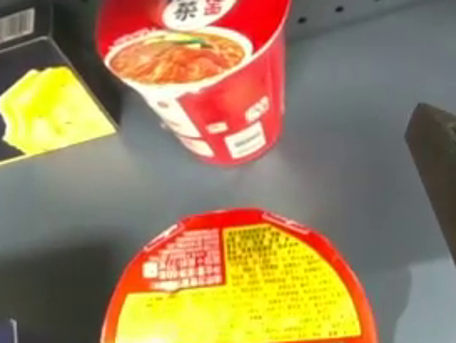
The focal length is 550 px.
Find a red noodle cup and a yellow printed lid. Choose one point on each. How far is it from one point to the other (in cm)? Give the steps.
Red noodle cup: at (191, 42), depth ≈ 26.4 cm
Yellow printed lid: at (239, 338), depth ≈ 18.8 cm
Offset across the image ≈ 11.7 cm
Depth offset = 26.4 − 18.8 = 7.6 cm
Straight-line distance = √(offset across the image² + depth offset²) = √(11.7² + 7.6²) = 14.0 cm
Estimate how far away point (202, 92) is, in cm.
25.5
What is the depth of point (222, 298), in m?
0.20
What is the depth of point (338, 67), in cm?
35.3
